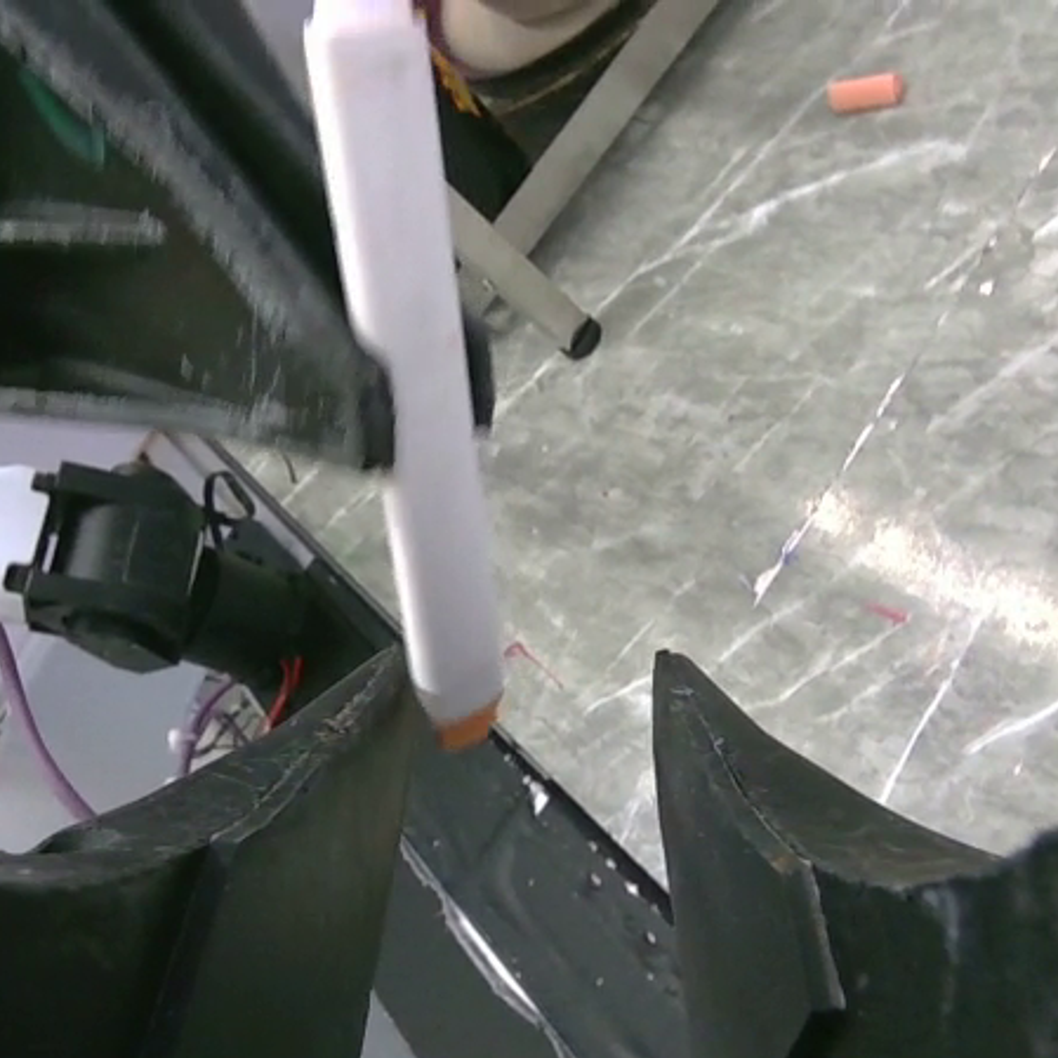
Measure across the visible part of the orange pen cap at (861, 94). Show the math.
Physical size: about 3.3 cm
Edges: (827, 100), (904, 87)
Size in the image = sqrt((904 - 827)^2 + (100 - 87)^2) = 78 px
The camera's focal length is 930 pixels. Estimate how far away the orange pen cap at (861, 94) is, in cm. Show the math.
Depth = focal length * physical size / size in the image = 930 * 3.3 / 78 = 39.3 cm
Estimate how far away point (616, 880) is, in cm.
35.6
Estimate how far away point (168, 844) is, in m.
0.074
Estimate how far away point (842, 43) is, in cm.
43.6
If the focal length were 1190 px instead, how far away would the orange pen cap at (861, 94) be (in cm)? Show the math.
Depth = focal length * physical size / size in the image = 1190 * 3.3 / 78 = 50.3 cm
